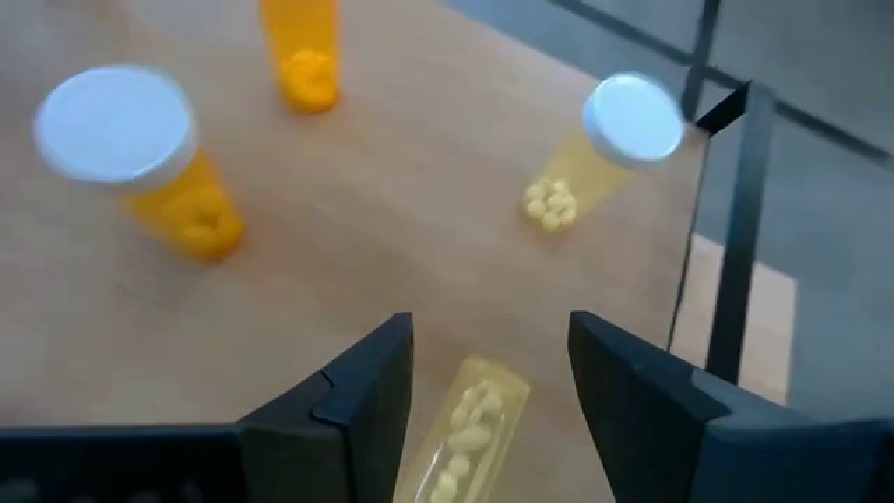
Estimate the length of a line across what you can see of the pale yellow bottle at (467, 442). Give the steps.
True size ≈ 2.5 cm
Edges: (432, 426), (503, 459)
Apparent size = √((503 - 432)² + (459 - 426)²) = 78 px
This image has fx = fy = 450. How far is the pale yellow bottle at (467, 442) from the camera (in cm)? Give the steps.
Distance = focal length × true size / apparent size = 450 × 2.5 / 78 = 14.4 cm
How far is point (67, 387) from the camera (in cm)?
12.7
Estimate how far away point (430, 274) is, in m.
0.160
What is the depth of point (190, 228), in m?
0.127
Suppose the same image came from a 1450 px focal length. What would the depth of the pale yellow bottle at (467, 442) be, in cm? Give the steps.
Distance = focal length × true size / apparent size = 1450 × 2.5 / 78 = 46.5 cm
